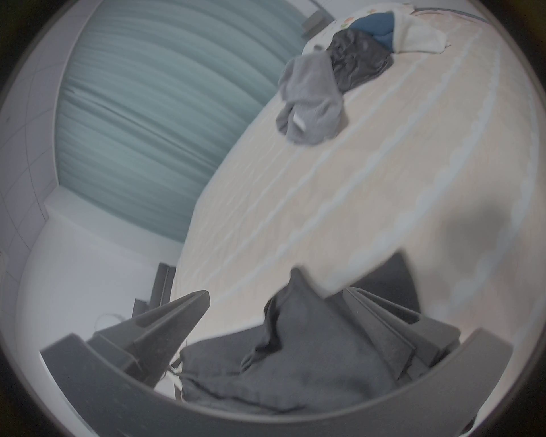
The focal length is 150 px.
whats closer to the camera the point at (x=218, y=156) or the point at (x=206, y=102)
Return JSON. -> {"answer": "point at (x=206, y=102)"}
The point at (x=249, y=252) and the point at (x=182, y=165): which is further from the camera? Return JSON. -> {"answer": "point at (x=182, y=165)"}
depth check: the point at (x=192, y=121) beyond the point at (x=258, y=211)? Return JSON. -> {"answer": true}
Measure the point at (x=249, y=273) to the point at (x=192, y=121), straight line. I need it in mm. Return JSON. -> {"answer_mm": 1472}
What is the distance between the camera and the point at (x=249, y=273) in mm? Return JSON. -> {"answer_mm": 246}
